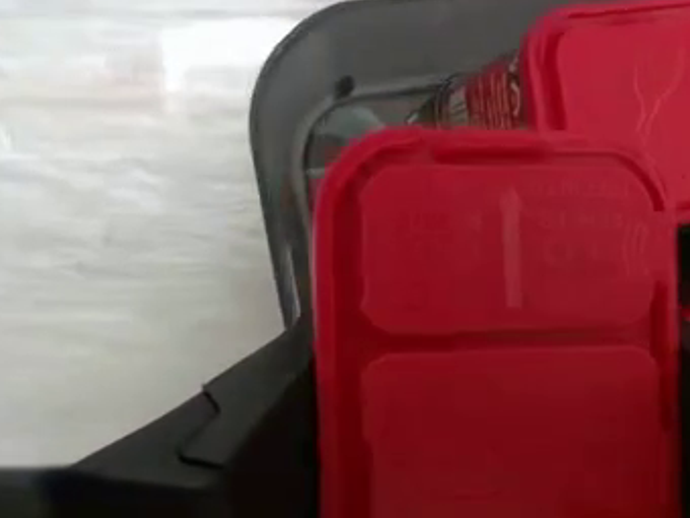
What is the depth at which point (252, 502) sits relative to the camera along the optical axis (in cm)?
6.7

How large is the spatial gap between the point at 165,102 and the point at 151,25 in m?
0.022

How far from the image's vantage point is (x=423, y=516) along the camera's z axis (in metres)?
0.079

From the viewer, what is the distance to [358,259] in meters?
0.077

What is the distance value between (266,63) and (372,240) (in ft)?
0.435

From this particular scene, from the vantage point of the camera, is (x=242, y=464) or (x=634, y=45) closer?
(x=242, y=464)

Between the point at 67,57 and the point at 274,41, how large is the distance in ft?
0.190

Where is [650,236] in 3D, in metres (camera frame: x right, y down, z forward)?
(0.037, -0.003, 0.076)

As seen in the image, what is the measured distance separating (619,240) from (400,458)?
37 mm

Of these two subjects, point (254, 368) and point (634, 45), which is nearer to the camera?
point (254, 368)

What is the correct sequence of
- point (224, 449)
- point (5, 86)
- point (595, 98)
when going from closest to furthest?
point (224, 449) → point (595, 98) → point (5, 86)

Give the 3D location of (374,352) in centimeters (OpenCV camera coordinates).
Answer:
(0.4, 1.1, 7.8)

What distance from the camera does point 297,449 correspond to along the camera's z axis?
7.9cm

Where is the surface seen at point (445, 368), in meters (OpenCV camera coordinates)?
(0.012, 0.013, 0.077)

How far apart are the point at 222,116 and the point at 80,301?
69 mm

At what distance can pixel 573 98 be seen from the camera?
0.381 feet

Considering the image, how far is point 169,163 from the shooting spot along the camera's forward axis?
20.1 cm

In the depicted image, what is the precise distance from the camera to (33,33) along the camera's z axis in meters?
0.193

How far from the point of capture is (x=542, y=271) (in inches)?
3.01

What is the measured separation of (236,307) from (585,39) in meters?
0.133

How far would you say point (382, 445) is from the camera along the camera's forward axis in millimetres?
78

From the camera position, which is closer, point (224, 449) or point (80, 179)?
point (224, 449)

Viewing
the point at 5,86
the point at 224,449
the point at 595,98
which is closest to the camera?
the point at 224,449
